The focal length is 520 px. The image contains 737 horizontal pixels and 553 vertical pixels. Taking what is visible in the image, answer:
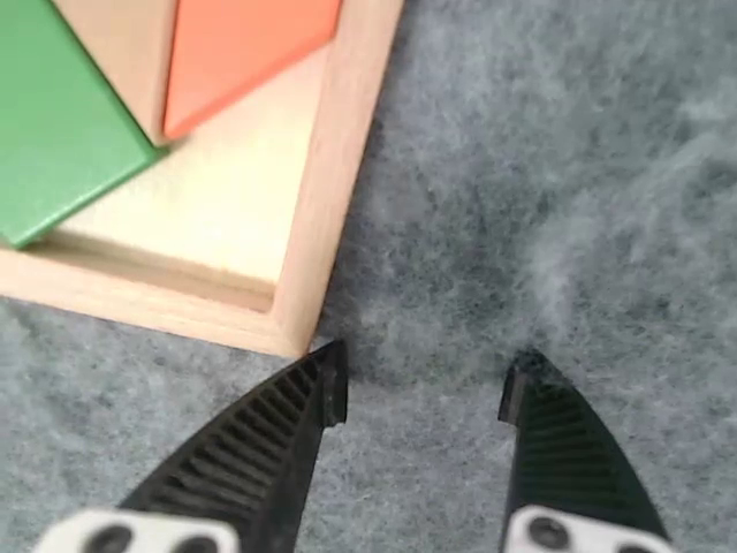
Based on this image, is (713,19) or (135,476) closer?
(713,19)

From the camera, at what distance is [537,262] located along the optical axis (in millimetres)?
109

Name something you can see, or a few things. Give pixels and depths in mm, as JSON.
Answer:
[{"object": "green square", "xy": [58, 127], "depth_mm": 91}]

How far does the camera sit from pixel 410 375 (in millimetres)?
120

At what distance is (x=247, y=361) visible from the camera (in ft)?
0.392

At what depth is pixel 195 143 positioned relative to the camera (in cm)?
10.1

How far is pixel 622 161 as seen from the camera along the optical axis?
102 mm

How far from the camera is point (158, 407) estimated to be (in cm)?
12.4

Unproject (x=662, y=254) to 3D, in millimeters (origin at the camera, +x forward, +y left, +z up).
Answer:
(108, -59, 5)

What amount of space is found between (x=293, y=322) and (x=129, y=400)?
4.9cm

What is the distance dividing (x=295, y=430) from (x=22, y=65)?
7.8 centimetres

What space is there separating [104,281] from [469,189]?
7.5 cm

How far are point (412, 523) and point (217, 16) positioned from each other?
4.84 inches

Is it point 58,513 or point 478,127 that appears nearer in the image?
point 478,127

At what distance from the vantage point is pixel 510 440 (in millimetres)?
125

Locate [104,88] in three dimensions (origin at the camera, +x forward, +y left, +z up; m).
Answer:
(0.089, 0.047, 0.032)

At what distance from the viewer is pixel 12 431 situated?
0.127 meters

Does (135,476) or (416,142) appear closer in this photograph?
(416,142)
